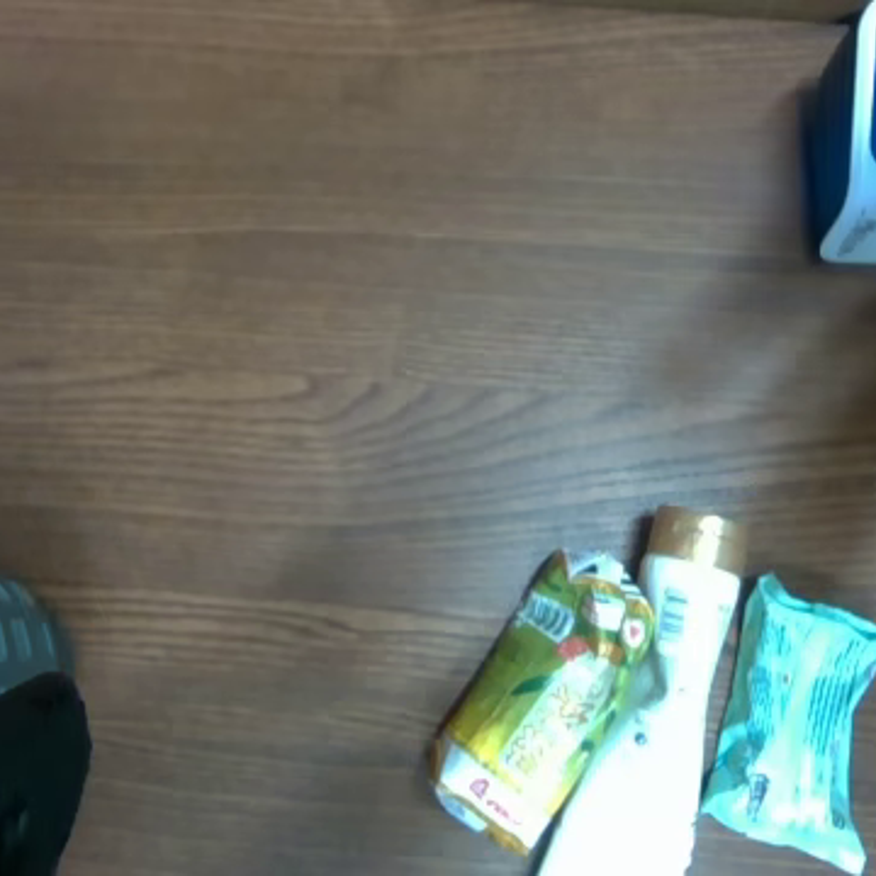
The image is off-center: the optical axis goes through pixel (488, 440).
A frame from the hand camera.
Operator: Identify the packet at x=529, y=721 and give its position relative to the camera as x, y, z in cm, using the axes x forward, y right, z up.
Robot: (36.1, 1.9, -12.8)
